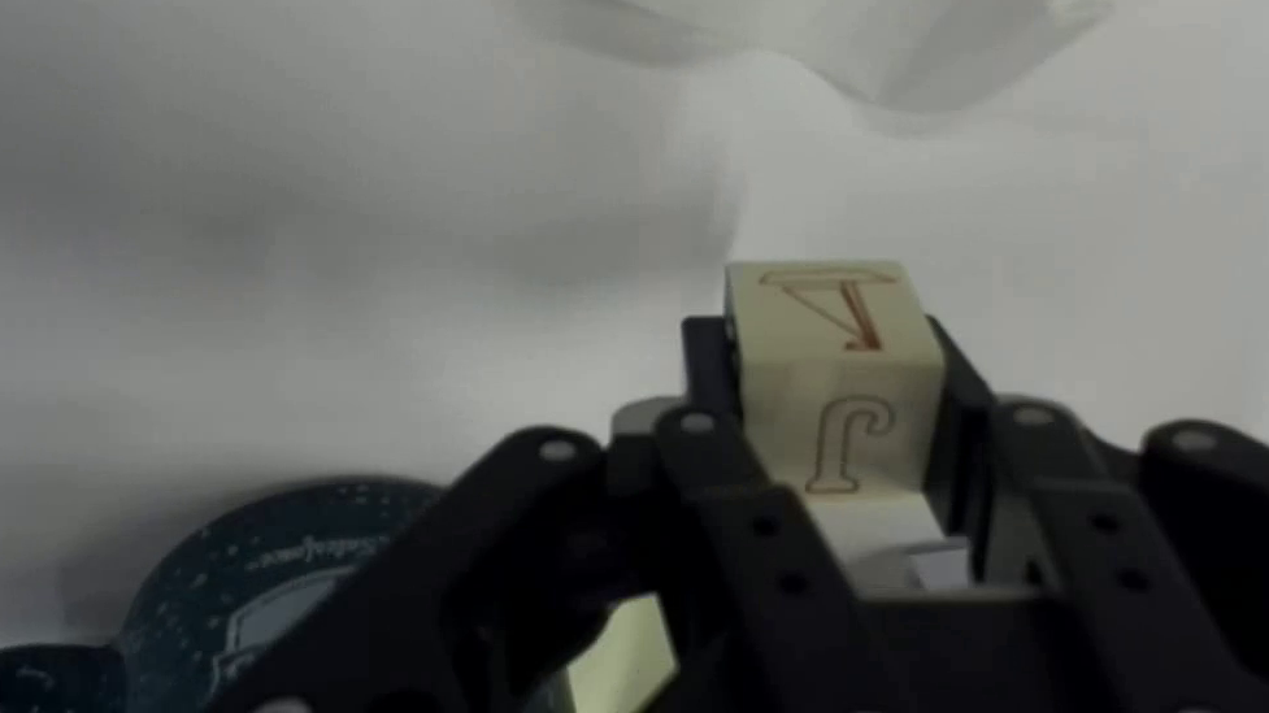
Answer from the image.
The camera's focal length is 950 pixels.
Input: The speckled dark-teal mug seen at 260,565 is the destination. Which way should the cube seen at 831,334 be pushed: left or right?
[A] right
[B] left
Output: B
Input: From what you can see, is the cube seen at 831,334 too wide to fit between fingers opened to 1.6 cm?
[A] Yes
[B] No
Output: A
Input: If the robot picked up the speckled dark-teal mug seen at 260,565, which way would it have to carry it in the image to reach the cube seen at 831,334, down or up?
[A] down
[B] up
Output: B
